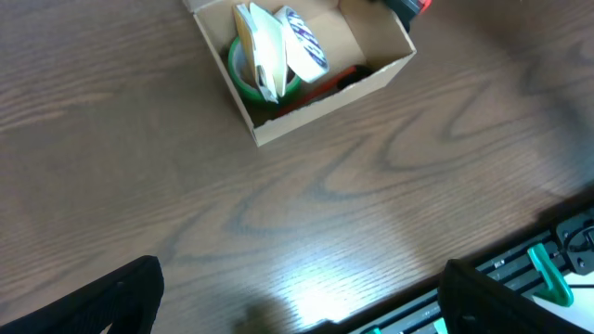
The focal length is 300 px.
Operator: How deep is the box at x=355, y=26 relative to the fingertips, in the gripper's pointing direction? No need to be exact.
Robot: 371 mm along the approach axis.
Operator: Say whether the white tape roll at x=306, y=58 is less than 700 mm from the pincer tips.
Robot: yes
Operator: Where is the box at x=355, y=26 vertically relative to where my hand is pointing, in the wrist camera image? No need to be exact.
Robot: 65 mm up relative to the gripper axis.
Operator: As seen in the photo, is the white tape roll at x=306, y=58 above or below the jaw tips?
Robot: In the photo, the white tape roll at x=306, y=58 is above the jaw tips.
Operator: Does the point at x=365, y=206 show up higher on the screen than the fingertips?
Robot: Yes.
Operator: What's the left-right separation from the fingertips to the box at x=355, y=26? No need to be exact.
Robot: Approximately 75 mm right.
